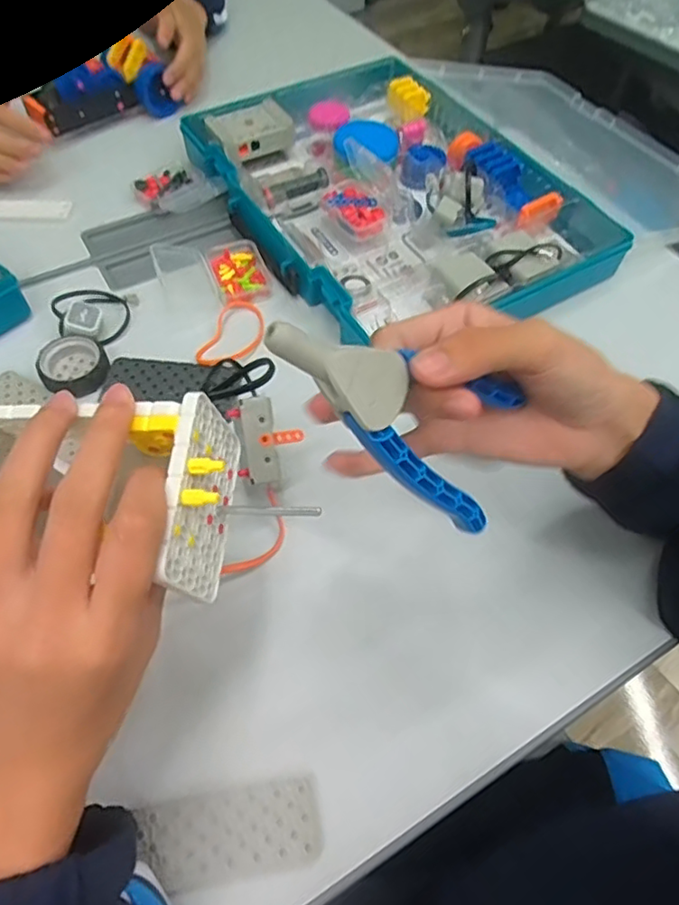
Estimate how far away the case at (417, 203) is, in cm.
54.1
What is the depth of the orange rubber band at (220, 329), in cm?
47.3
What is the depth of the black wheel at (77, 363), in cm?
44.3
